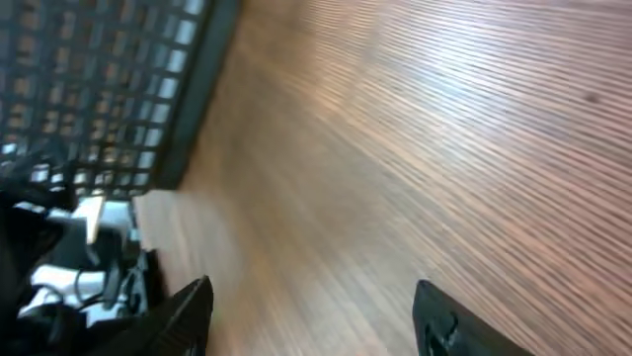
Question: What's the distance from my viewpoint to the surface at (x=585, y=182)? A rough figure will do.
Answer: 120 mm

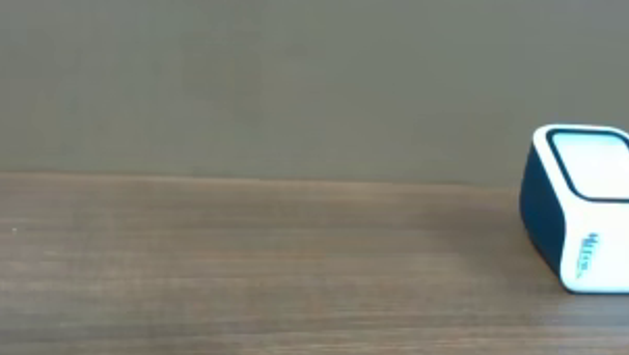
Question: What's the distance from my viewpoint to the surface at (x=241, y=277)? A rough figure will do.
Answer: 473 mm

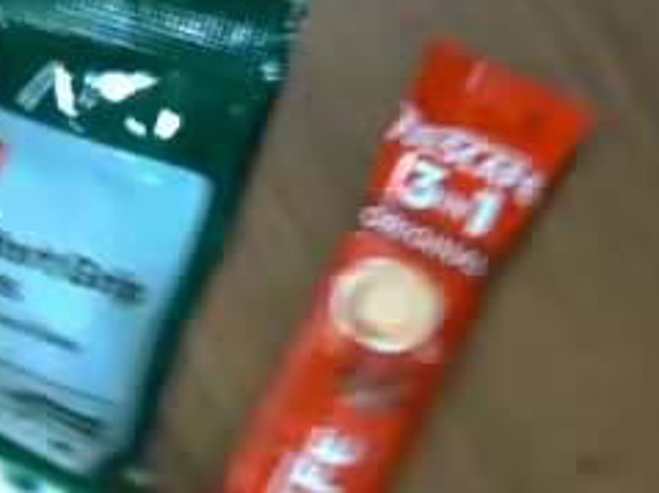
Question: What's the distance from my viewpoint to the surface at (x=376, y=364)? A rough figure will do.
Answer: 172 mm

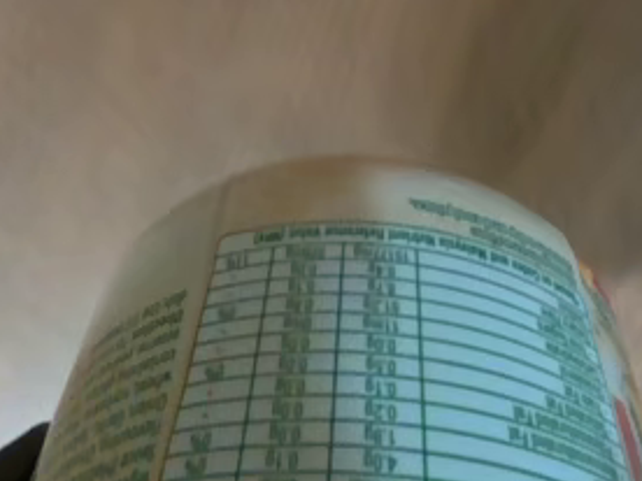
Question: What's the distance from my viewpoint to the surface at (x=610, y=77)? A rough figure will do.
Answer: 133 mm

